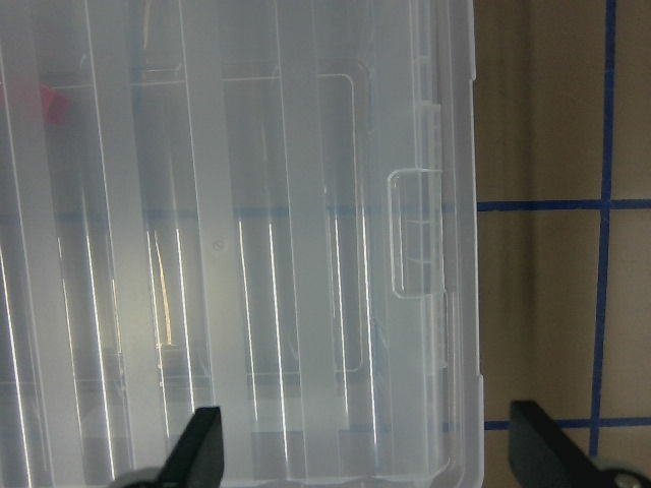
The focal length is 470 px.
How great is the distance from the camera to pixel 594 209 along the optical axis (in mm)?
486

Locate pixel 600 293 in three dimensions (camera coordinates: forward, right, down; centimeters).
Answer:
(49.6, 28.7, 5.2)

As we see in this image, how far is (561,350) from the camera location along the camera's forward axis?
0.50m

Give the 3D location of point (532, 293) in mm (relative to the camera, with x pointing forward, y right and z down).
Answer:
(497, 215, 52)

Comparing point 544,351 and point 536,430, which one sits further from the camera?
point 544,351

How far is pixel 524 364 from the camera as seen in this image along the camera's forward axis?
0.51 metres

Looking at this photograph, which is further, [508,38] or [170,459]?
[508,38]

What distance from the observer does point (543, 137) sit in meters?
0.48

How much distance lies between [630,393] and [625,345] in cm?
5.6

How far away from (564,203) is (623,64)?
14.8cm

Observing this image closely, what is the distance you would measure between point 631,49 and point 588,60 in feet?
0.14

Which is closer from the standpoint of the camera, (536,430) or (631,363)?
(536,430)

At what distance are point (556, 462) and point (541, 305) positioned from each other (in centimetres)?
42.1

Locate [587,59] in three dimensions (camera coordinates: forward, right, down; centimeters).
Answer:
(46.9, 25.8, -18.4)

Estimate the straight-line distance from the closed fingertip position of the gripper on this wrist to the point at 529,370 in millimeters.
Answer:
410

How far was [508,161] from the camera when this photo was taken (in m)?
0.48

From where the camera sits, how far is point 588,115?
475 millimetres

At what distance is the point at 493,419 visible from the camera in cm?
51.3

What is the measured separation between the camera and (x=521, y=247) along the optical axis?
491mm

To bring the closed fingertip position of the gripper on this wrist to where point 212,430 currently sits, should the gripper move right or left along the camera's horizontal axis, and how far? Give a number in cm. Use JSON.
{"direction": "left", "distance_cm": 4.4}

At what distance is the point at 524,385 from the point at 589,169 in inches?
9.34

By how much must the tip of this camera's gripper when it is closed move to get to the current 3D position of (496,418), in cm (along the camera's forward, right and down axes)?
(35.3, 17.2, 13.2)

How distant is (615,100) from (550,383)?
0.989 feet

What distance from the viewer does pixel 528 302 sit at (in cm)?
49.8

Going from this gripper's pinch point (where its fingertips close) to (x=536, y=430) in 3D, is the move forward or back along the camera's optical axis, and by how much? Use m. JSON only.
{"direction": "back", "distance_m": 0.035}
